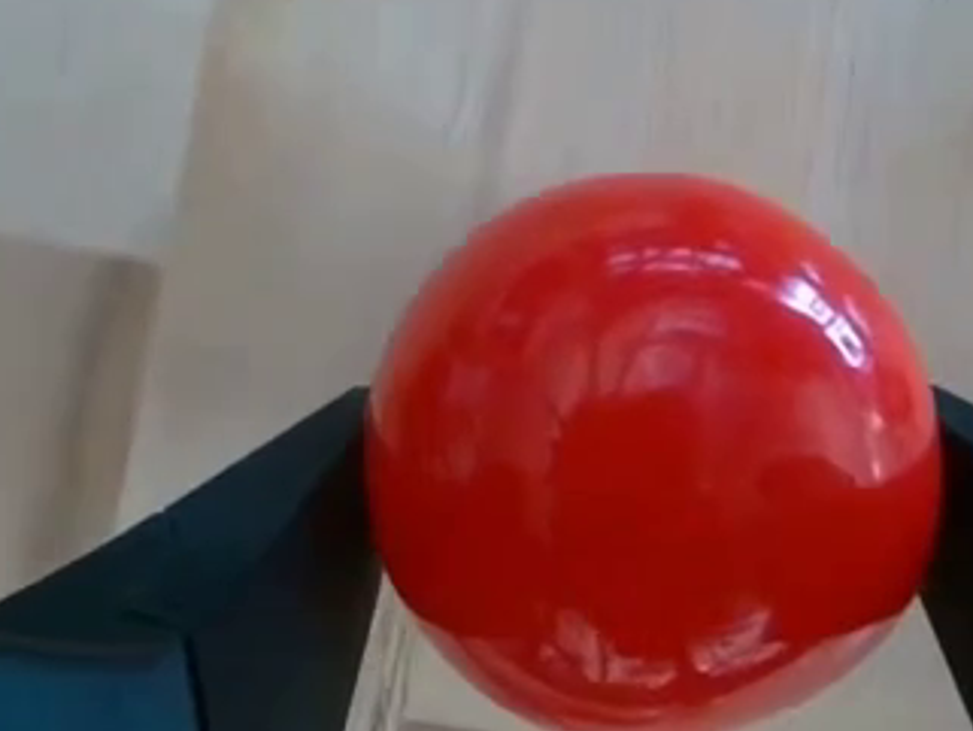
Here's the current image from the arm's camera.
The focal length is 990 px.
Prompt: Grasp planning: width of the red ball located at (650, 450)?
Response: Around 1.9 in across.

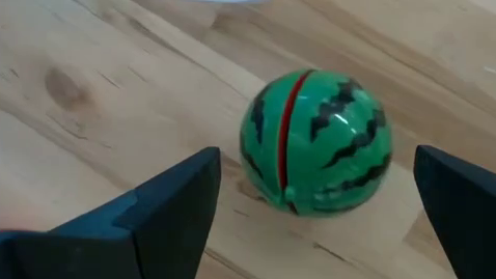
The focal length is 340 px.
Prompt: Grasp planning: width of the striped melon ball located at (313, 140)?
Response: Around 2.3 in across.

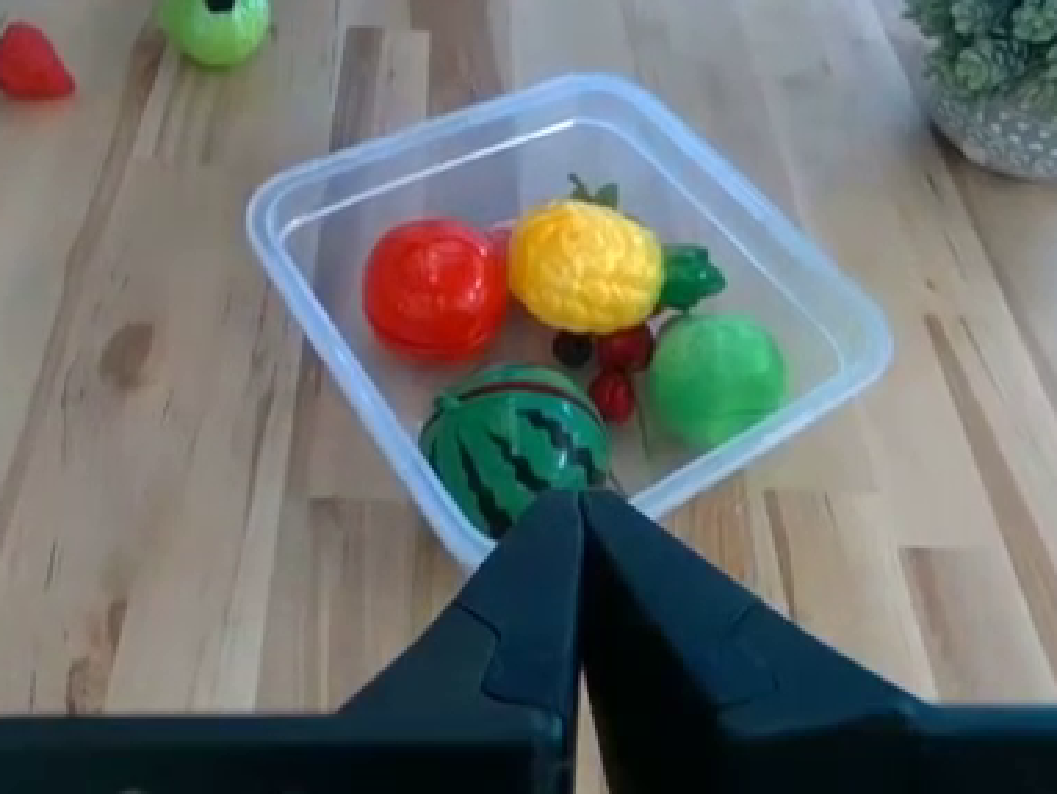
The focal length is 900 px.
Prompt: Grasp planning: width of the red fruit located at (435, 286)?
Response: Around 2.1 in across.

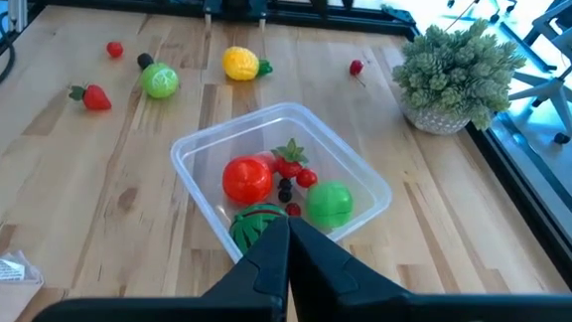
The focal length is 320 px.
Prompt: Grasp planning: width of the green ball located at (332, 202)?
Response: Around 1.9 in across.

